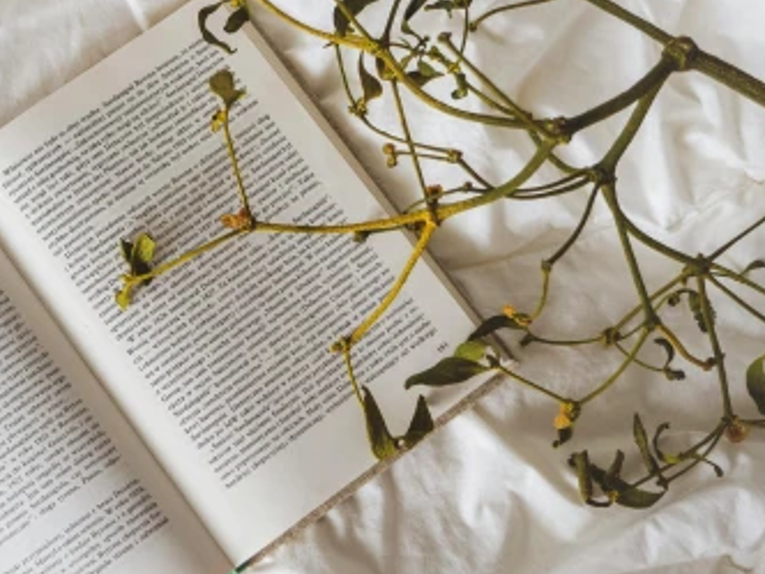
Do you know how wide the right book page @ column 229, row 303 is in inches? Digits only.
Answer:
5.5
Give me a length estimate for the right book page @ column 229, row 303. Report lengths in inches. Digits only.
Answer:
8.1
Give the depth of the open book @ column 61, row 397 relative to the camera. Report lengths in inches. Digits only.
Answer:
28.6
